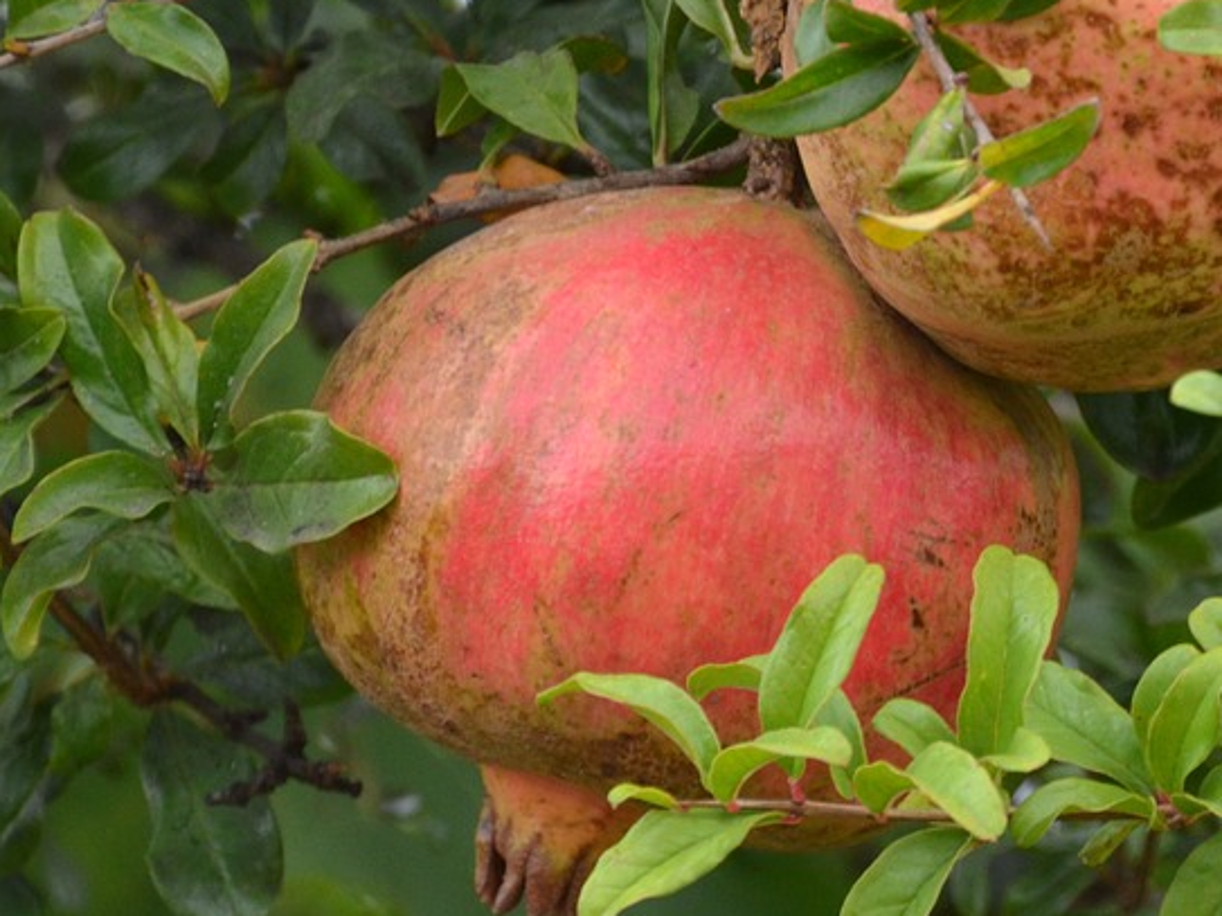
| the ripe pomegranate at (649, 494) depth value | 51.3 cm. |
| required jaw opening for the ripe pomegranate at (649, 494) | 9.5 cm. |
